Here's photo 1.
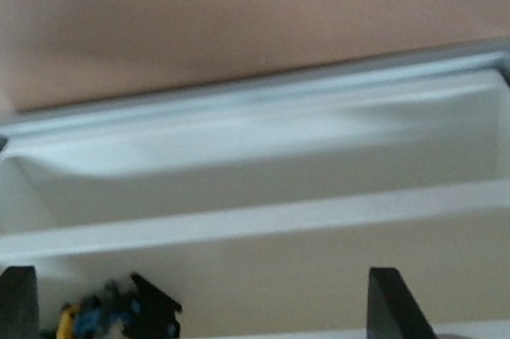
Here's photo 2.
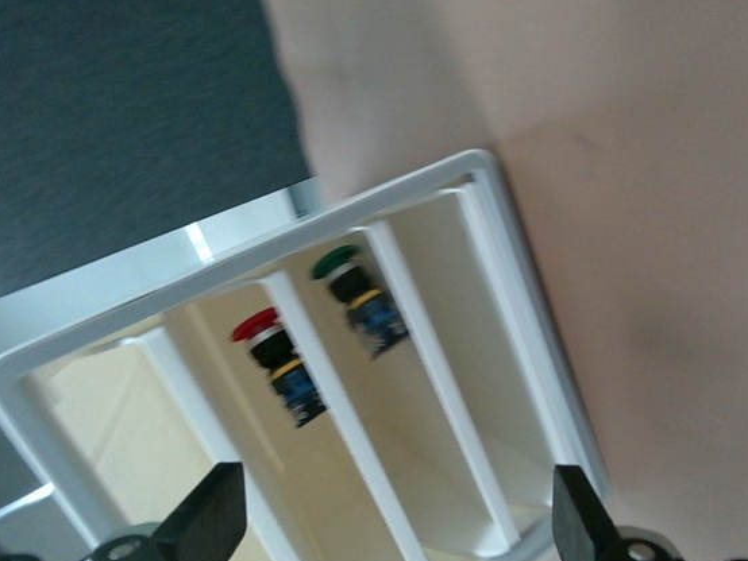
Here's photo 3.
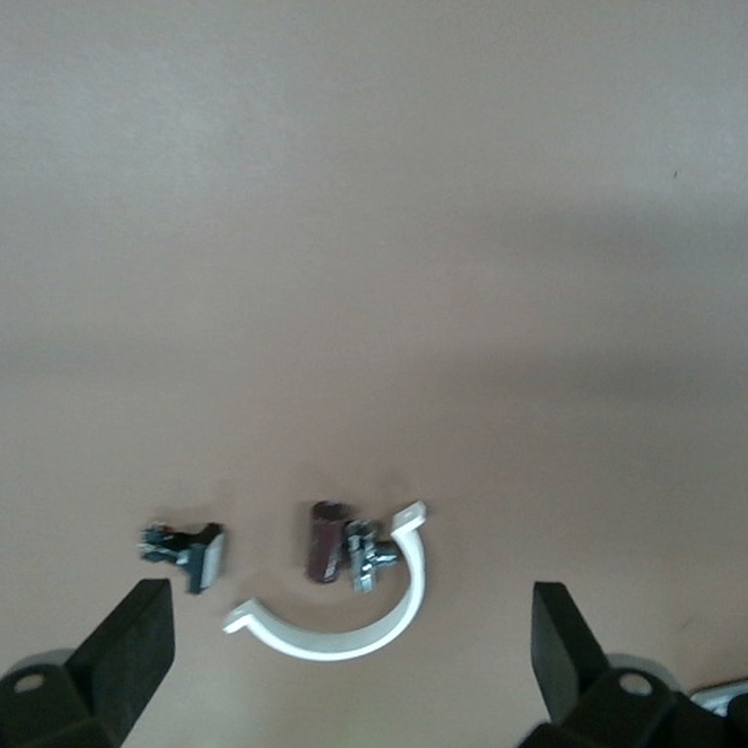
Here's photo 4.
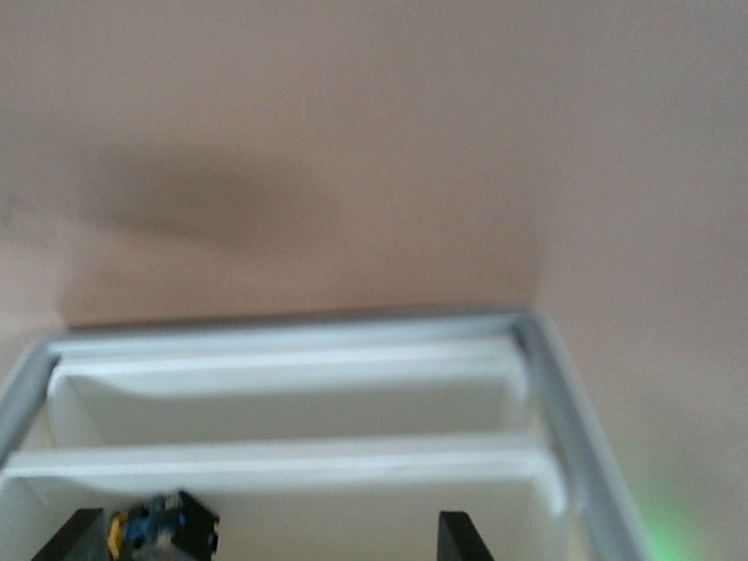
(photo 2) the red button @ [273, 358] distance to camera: 0.33 m
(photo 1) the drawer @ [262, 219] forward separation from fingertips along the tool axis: 0.05 m
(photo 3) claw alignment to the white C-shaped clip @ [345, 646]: left 0.03 m and down 0.20 m
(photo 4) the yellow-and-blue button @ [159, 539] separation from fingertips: 0.12 m
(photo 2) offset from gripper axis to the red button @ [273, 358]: left 0.09 m and up 0.01 m
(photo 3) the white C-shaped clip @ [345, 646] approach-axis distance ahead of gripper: 0.35 m
